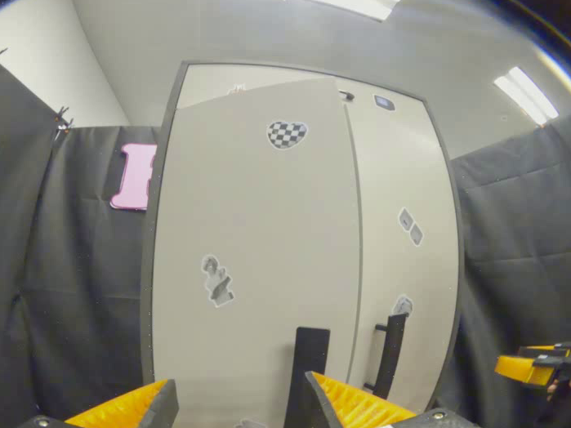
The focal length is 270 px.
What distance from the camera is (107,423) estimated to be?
5.1cm

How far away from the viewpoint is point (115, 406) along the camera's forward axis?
0.065 m

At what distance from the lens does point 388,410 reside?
76 millimetres

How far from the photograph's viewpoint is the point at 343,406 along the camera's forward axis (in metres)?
0.085

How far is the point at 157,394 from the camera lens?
86 millimetres

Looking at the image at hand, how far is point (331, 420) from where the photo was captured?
7.4 cm

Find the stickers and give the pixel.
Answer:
(219, 281)
